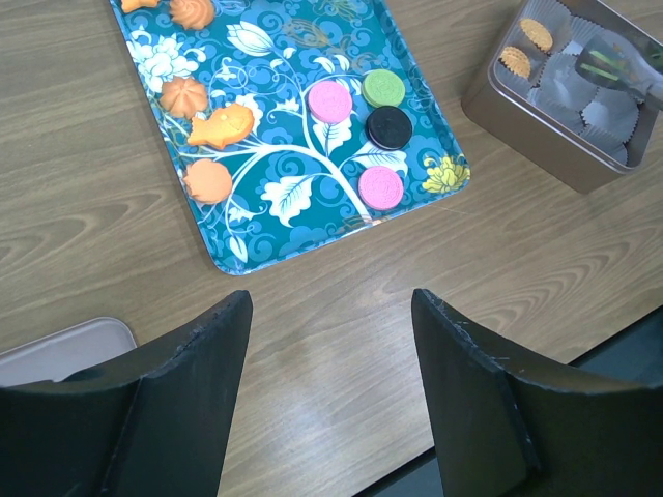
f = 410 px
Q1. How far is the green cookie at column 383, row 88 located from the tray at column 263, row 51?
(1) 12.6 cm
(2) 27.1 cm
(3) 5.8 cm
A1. 1

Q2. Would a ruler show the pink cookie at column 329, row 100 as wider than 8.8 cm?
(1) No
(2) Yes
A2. 1

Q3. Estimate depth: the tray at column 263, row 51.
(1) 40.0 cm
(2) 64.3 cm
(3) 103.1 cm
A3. 1

